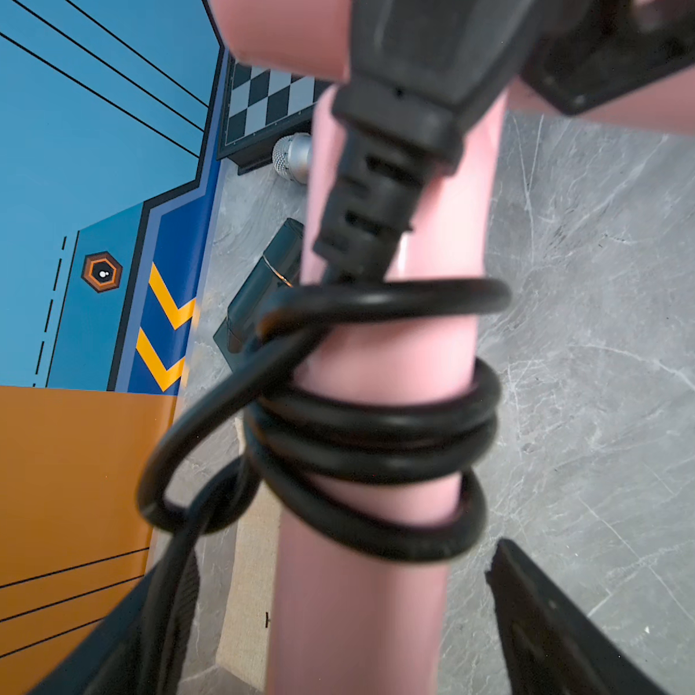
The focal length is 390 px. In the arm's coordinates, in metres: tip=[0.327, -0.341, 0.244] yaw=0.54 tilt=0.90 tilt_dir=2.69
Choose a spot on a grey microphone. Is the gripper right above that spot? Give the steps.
Grey microphone: pixel (295, 146)
Going straight down, the gripper lands at: (530, 484)
Gap right in the image ~ -0.179 m
Gap up in the image ~ 0.306 m
Image right, in the arm's axes = (cos(yaw), sin(yaw)) = (cos(0.54), sin(0.54)) = (0.858, 0.514)
Image up, in the arm's axes = (-sin(yaw), cos(yaw)) = (-0.514, 0.858)
Move = gap right * image right + gap up * image up = -0.179 * (0.858, 0.514) + 0.306 * (-0.514, 0.858) = (-0.311, 0.171) m
Target = tip + move = (0.327, -0.341) + (-0.311, 0.171) = (0.016, -0.170) m
Length of the move = sqrt((-0.311)**2 + 0.171**2) = 0.355 m
Lined up (within 0.02 m)? 0.355 >= 0.02, so no
